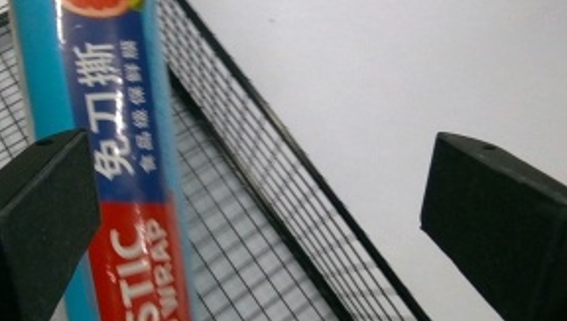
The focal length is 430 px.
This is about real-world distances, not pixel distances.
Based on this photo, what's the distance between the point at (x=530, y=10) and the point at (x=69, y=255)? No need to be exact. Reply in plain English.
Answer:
Approximately 38 cm.
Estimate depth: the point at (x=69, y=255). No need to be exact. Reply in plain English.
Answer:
Roughly 8 cm.
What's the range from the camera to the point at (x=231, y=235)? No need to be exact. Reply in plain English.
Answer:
Around 26 cm.
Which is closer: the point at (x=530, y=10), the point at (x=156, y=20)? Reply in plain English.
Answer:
The point at (x=156, y=20) is closest.
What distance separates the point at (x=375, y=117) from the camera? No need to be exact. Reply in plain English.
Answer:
Somewhere near 30 cm.
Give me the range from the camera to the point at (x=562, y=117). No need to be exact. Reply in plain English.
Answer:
The camera is 33 cm from the point at (x=562, y=117).
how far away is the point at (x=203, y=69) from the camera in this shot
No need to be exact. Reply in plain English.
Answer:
About 28 cm from the camera.
